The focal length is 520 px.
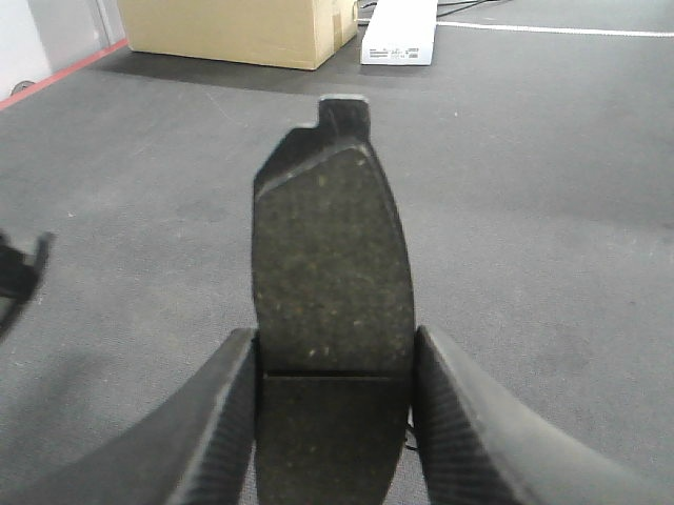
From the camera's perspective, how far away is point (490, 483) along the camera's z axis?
0.063m

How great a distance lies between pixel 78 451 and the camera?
40.7cm

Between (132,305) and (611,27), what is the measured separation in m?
1.147

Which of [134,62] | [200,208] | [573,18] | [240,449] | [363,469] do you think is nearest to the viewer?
[240,449]

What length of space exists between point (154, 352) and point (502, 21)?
3.641 ft

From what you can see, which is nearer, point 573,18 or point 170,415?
point 170,415

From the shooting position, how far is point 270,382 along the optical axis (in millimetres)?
117

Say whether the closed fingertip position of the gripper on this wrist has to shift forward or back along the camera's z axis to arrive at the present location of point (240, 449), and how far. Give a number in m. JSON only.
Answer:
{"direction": "back", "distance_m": 0.021}

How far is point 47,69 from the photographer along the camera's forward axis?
110.0 centimetres

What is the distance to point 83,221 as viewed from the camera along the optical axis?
65.2 centimetres

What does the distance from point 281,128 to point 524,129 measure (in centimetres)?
37.5

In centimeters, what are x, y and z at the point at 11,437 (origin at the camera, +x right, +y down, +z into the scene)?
(-26.2, 16.2, 42.0)

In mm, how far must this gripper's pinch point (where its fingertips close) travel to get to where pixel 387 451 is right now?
24

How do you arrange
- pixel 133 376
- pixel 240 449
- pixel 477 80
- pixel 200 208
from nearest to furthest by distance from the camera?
pixel 240 449 → pixel 133 376 → pixel 200 208 → pixel 477 80

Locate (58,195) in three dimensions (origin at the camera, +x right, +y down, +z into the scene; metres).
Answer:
(-0.375, -0.054, 0.704)

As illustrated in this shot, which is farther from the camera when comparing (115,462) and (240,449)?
(240,449)

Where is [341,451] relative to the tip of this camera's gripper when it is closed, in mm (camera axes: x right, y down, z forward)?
(1, 15, -11)

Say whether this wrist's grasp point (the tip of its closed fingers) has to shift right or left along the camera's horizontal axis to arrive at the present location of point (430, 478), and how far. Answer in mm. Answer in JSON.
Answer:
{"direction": "right", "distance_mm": 18}

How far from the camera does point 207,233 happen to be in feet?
2.039

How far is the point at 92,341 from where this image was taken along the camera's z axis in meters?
0.494

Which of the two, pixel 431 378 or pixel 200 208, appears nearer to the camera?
pixel 431 378

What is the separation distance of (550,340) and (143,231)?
1.517ft

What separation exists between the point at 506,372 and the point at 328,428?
36.7cm

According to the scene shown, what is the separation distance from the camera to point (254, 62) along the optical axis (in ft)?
3.480

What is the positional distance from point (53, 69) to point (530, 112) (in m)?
0.966

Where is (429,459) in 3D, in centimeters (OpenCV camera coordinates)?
(1.8, 4.5, 10.6)

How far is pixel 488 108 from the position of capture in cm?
85.6
